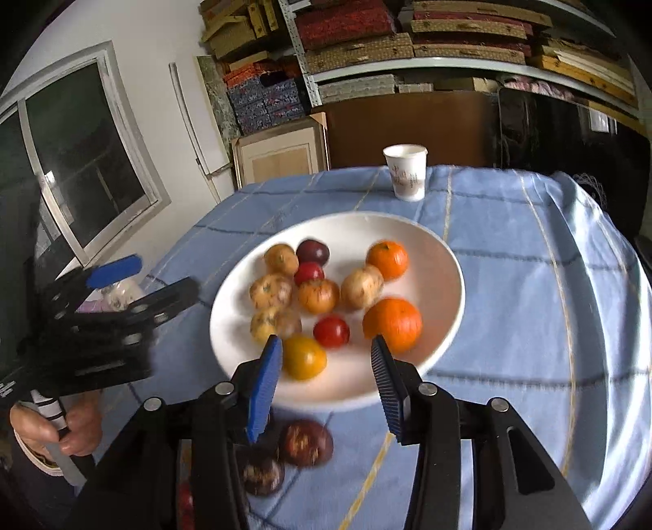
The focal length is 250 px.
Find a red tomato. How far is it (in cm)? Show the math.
Pixel: (331, 332)
Endpoints: (324, 317), (339, 347)
Apparent span = √((339 - 324)² + (347 - 317)²) = 34 px
Real span ≈ 2.7 cm
Depth = focal length × real span / apparent span = 250 × 2.7 / 34 = 19.9 cm
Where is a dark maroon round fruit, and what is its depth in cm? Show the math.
Pixel: (311, 249)
Endpoints: (297, 250), (329, 254)
Apparent span = √((329 - 297)² + (254 - 250)²) = 32 px
Real span ≈ 3.7 cm
Depth = focal length × real span / apparent span = 250 × 3.7 / 32 = 28.9 cm
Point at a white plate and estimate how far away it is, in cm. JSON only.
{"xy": [433, 284], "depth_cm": 23.3}
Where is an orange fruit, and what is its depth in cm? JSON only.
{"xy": [395, 319], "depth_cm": 17.7}
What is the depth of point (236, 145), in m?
1.368
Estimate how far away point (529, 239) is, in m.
0.259
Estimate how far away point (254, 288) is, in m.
0.254
